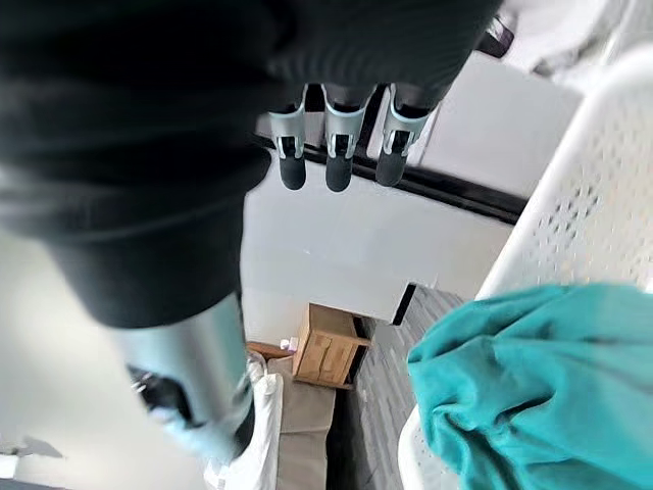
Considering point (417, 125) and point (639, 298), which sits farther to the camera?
point (639, 298)

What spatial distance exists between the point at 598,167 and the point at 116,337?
30.7 centimetres

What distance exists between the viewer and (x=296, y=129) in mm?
141

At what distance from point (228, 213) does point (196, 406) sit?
0.213 ft

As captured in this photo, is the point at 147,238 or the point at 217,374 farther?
the point at 217,374

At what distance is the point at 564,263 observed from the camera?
0.790 ft

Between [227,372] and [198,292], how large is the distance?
33 mm

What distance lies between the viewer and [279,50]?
0.178 ft

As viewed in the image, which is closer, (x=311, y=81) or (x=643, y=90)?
(x=311, y=81)

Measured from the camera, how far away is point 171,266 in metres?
0.07

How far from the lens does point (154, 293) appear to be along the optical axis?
0.08 meters

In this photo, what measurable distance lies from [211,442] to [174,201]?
92 millimetres

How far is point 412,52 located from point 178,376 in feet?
0.33

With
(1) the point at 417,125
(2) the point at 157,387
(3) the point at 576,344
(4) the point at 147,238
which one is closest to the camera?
(4) the point at 147,238

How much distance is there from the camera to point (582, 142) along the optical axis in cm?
21.7

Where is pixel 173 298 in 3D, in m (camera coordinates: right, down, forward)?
(-0.037, 0.011, 0.079)

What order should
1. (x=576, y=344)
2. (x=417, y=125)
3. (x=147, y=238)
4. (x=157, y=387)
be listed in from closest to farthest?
(x=147, y=238)
(x=157, y=387)
(x=417, y=125)
(x=576, y=344)

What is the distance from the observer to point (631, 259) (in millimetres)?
245

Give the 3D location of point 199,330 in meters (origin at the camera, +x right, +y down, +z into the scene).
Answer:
(-0.033, 0.020, 0.086)

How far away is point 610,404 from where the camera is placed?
166mm

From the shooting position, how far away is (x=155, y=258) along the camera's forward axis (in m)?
0.07

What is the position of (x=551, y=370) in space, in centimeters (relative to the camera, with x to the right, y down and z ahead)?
(13.6, 6.6, 18.0)

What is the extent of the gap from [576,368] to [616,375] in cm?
2.0
